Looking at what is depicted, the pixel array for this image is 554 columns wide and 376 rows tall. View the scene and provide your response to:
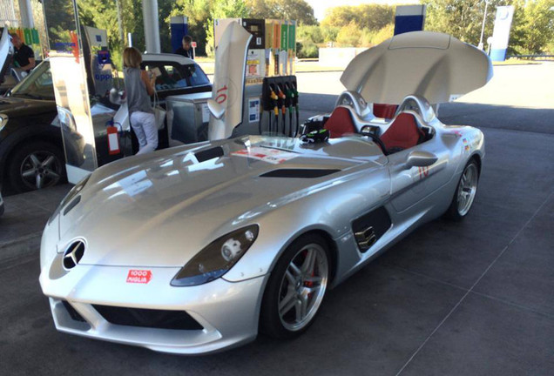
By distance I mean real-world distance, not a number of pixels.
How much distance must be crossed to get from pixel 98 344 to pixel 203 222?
1012 mm

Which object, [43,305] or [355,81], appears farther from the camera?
[355,81]

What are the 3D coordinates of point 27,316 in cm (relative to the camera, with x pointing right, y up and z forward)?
(-166, -86, 299)

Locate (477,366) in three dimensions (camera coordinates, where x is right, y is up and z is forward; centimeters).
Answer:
(113, -100, 252)

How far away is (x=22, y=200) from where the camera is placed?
5.01m

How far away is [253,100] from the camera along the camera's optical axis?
688 cm

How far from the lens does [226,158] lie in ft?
11.6

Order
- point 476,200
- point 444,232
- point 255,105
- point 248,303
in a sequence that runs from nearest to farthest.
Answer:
point 248,303, point 444,232, point 476,200, point 255,105

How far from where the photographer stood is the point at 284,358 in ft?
8.39

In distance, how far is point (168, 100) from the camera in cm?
715

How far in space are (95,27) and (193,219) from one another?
13.3 feet

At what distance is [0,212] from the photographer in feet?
14.1

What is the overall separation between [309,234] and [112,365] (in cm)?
132

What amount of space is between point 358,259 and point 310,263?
0.47 m

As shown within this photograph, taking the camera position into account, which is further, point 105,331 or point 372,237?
point 372,237

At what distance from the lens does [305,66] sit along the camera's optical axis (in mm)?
39000

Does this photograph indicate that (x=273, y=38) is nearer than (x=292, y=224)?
No

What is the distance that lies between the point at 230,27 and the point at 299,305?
4.03m

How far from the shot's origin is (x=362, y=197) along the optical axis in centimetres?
300

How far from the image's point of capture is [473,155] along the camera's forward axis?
180 inches

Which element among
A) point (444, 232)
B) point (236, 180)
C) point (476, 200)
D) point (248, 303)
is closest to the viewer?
point (248, 303)

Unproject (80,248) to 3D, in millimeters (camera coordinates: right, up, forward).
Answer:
(-1083, -334, 2473)

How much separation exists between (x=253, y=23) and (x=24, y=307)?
5.21 meters
